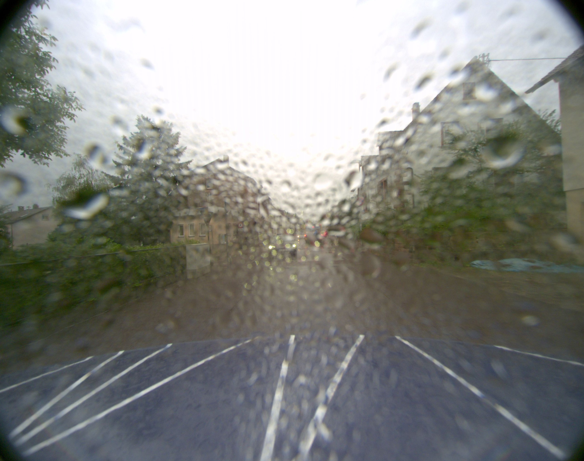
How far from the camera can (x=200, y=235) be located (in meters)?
21.7

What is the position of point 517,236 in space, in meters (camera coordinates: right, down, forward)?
(7.84, 0.11, 7.17)

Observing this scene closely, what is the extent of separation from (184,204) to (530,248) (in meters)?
33.4

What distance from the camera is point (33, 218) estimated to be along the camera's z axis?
35.9 m

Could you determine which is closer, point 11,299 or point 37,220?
point 11,299

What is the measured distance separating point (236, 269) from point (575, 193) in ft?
41.6

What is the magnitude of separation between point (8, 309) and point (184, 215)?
2129cm

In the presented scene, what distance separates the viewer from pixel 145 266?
5253mm

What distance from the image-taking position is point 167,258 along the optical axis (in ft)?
20.6

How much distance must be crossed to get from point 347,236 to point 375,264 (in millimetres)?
9951

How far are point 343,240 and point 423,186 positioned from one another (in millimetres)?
11032

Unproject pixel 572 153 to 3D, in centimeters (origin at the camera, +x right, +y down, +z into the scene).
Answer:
(948, -267, 696)

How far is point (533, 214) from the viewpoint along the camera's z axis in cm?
825

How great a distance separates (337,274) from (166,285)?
5597 mm

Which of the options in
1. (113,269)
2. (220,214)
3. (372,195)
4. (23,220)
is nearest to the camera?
(113,269)

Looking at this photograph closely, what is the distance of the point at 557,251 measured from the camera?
7.24 meters

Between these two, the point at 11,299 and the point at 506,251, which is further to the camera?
the point at 506,251

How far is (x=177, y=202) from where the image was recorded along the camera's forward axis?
24063mm

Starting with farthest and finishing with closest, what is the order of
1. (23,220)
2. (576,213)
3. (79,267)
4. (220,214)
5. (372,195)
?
(23,220)
(220,214)
(372,195)
(576,213)
(79,267)

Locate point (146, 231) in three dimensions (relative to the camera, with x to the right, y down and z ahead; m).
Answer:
(-16.09, -0.09, 22.51)

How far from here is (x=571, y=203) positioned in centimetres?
703

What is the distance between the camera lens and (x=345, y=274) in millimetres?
7627
